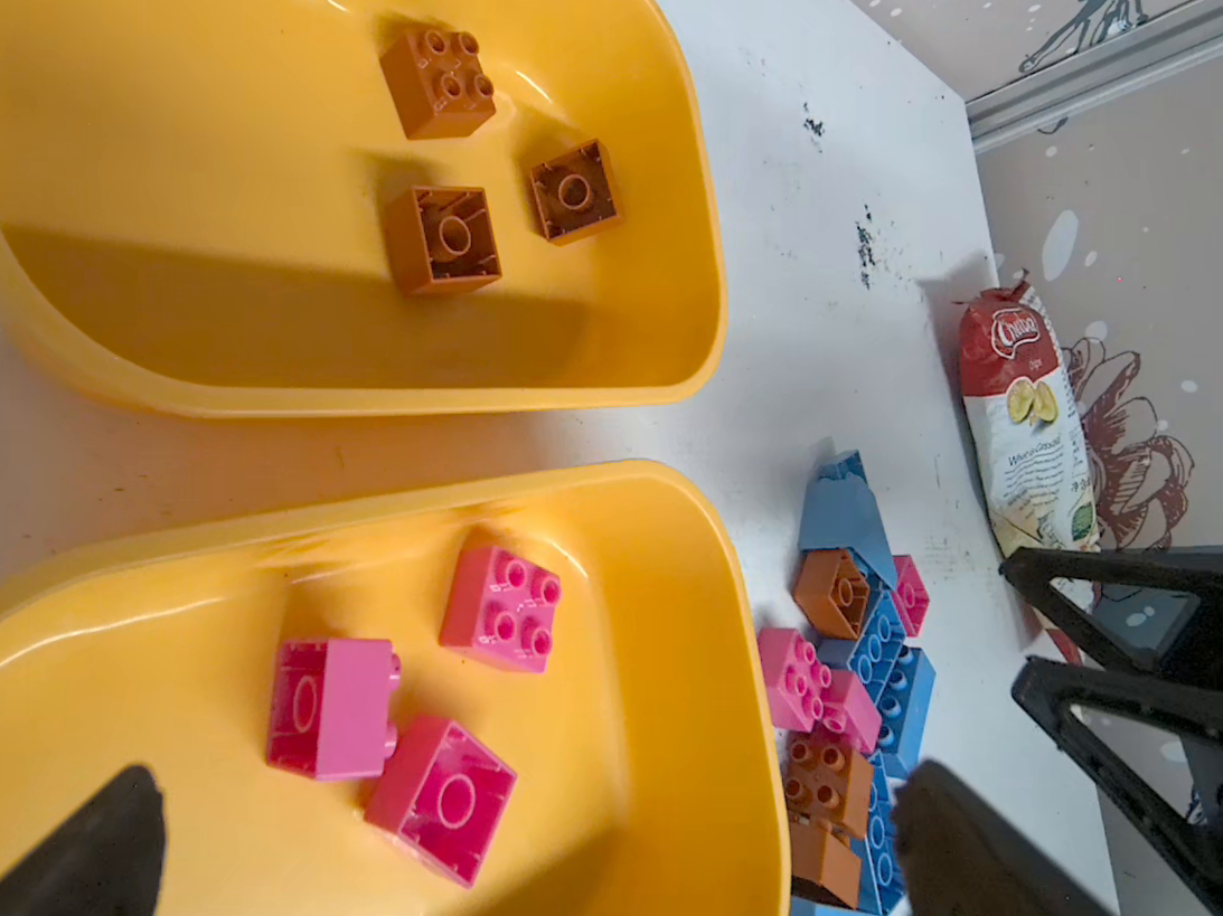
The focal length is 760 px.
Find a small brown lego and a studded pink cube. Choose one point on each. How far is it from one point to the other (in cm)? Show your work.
Small brown lego: at (438, 228), depth: about 25.8 cm
Studded pink cube: at (505, 592), depth: about 25.0 cm
Difference across the image: about 11.7 cm
Depth difference = 25.8 - 25.0 = 0.8 cm
Total distance = sqrt(difference across the image^2 + depth difference^2) = sqrt(11.7^2 + 0.8^2) = 11.7 cm
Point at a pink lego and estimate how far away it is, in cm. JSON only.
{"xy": [438, 801], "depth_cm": 21.4}
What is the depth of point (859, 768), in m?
0.35
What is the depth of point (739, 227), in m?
0.44
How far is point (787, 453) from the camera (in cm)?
42.2
